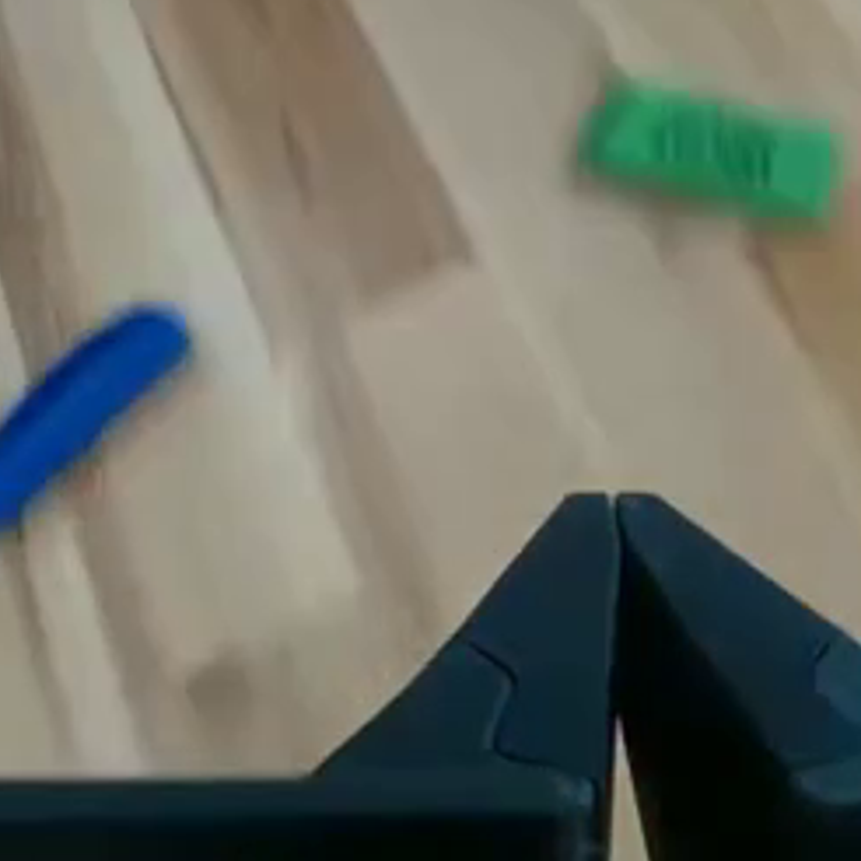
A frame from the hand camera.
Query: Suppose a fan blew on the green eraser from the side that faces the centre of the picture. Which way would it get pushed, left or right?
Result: right
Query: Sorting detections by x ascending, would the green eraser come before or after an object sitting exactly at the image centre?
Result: after
